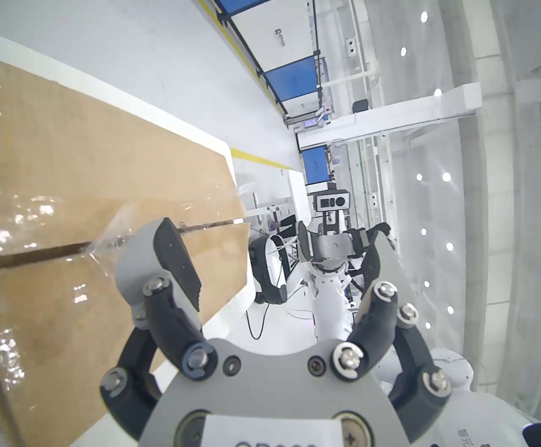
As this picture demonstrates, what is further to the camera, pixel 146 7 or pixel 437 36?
pixel 437 36

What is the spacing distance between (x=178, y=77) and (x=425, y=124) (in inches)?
298.12

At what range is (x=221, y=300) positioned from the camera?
289 millimetres

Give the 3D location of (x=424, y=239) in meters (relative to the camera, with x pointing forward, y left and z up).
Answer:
(7.348, -5.455, -0.599)

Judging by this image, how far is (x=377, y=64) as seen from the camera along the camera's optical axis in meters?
6.473

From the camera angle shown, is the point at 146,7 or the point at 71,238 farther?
the point at 146,7

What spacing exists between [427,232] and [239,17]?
819.4 centimetres

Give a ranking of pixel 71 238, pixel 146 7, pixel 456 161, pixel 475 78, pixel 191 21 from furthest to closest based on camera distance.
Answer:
pixel 456 161 > pixel 475 78 > pixel 191 21 > pixel 146 7 > pixel 71 238

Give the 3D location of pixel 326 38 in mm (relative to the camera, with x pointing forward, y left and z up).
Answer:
(6206, -1569, 5964)

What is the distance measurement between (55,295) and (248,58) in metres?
3.898

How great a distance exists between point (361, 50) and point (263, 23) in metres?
5.886

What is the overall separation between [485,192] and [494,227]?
3.354 feet

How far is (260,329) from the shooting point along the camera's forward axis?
2.267 m

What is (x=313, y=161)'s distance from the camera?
7.432 metres

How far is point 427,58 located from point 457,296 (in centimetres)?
784.1

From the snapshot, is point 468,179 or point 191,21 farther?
point 468,179

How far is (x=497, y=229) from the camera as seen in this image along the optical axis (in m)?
5.276

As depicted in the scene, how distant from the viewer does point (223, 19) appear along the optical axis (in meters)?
2.176

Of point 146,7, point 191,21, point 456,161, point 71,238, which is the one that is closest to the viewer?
point 71,238

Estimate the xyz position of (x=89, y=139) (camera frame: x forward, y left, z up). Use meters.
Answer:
(0.140, 0.138, 0.062)

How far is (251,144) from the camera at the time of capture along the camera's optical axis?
2.713 m

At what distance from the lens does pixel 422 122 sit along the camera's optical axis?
6.089 meters

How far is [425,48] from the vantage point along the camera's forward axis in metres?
5.892
